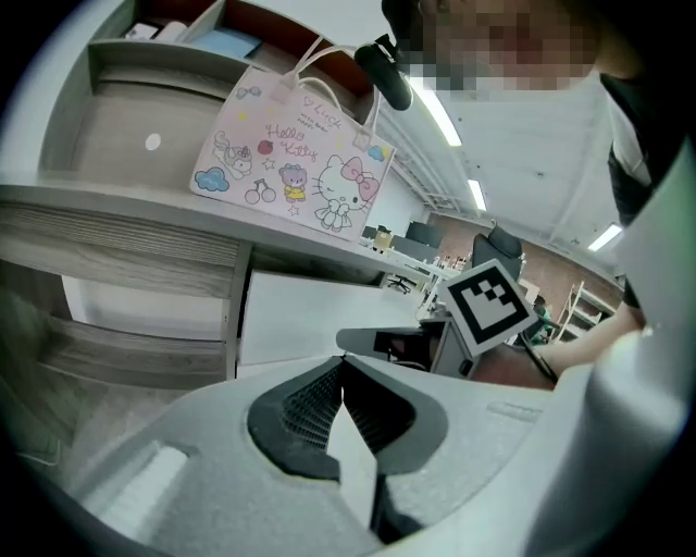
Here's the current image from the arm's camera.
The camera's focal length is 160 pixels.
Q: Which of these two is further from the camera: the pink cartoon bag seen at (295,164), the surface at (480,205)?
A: the surface at (480,205)
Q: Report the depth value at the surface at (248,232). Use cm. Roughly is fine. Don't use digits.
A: ten centimetres
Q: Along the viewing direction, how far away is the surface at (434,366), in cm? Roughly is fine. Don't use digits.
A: eleven centimetres
